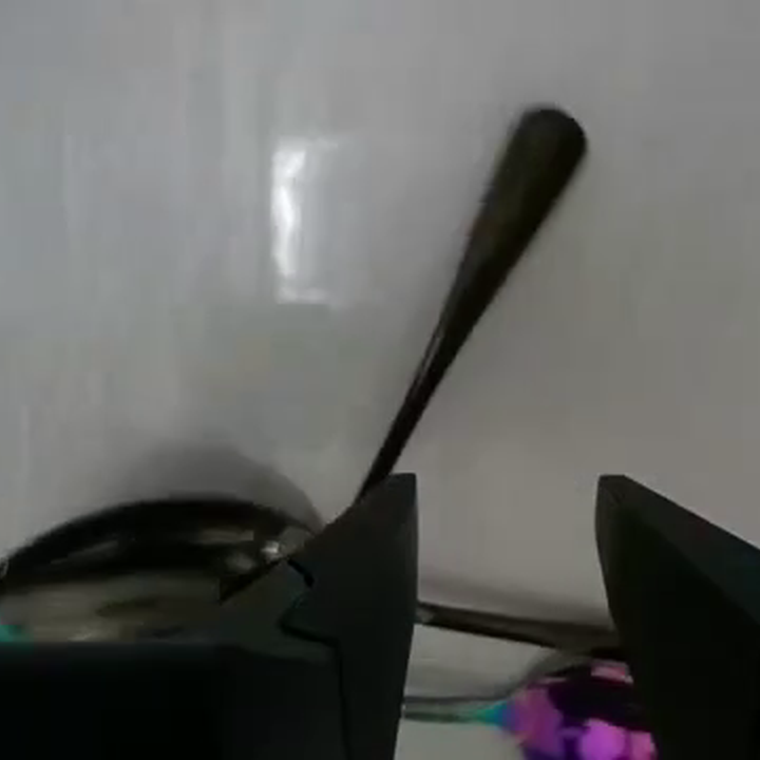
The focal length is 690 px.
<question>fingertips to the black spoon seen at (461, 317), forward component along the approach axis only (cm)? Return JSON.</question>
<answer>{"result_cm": 5.4}</answer>
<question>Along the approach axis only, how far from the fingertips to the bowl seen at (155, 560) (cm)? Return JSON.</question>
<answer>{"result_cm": 3.9}</answer>
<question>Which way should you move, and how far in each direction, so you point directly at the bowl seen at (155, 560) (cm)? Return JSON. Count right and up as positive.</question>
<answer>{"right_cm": -7.8, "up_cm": -3.7}</answer>
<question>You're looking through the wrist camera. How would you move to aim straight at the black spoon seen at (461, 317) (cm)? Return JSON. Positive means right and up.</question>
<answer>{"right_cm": -0.7, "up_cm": 1.7}</answer>
